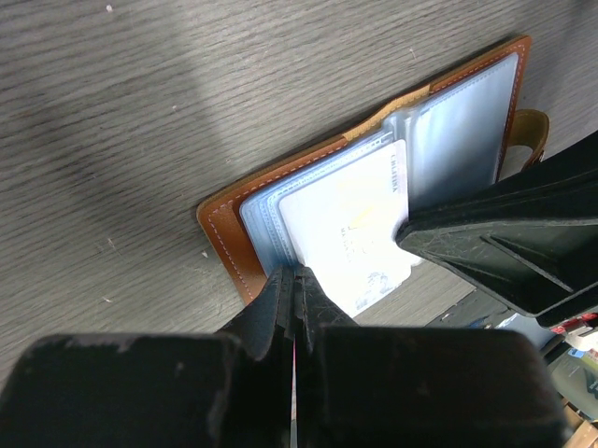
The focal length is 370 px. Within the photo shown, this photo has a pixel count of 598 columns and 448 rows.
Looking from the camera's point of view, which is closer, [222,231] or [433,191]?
[222,231]

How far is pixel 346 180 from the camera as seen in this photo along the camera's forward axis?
0.447 ft

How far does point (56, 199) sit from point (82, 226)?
0.035ft

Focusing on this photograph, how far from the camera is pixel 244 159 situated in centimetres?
11.8

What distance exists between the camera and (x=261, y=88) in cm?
10.9

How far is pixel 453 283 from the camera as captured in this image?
0.270m

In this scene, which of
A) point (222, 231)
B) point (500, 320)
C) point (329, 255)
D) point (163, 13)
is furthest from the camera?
point (500, 320)

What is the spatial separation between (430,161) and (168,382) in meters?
0.150

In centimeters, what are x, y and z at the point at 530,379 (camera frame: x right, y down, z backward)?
(2.0, 1.3, -3.1)

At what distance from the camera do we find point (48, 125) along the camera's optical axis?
0.279ft

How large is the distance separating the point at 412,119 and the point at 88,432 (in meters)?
0.139

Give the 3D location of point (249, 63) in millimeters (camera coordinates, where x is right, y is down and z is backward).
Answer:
(-14, -46, -103)

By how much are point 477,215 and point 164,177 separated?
0.124m

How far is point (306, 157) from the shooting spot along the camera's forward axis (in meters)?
0.127

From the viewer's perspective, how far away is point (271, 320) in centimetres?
8.5

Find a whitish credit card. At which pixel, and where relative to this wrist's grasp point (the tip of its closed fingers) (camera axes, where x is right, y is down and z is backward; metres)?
(350, 219), offset (0.024, -0.021, 0.001)

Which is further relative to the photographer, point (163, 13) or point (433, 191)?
point (433, 191)

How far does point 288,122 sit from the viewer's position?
12.0 centimetres
